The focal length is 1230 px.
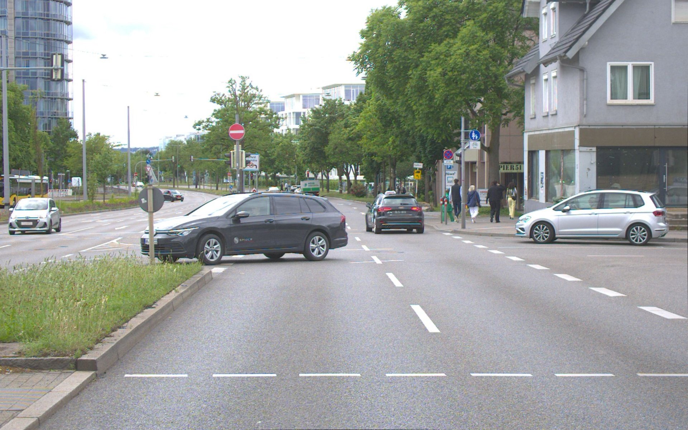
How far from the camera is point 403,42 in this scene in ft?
199

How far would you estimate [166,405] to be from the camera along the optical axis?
8701mm

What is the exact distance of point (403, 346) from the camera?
39.4 ft

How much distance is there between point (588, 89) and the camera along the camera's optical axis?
43.9 m

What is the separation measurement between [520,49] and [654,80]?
52.4 ft

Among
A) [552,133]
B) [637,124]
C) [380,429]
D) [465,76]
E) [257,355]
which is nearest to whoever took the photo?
[380,429]

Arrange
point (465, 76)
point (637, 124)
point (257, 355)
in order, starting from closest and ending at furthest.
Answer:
point (257, 355)
point (637, 124)
point (465, 76)

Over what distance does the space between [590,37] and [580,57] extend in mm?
754

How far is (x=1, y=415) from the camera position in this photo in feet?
26.5

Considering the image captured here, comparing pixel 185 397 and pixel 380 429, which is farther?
pixel 185 397

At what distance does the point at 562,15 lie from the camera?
160ft

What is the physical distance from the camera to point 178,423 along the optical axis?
26.4 feet

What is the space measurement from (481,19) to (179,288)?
160ft

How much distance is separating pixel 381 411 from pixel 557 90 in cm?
4296

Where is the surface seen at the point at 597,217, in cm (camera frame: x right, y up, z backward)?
(724, -20, -3469)

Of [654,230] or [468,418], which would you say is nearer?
[468,418]

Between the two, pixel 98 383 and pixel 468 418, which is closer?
pixel 468 418

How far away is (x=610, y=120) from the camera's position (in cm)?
4362

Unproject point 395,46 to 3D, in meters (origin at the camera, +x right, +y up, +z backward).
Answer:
(2.72, 8.16, -61.56)

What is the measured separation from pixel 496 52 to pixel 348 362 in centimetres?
4807

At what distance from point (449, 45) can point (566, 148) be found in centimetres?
1371

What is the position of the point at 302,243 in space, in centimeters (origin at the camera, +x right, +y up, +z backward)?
(-83, -68, -2564)

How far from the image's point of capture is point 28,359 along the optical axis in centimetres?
983
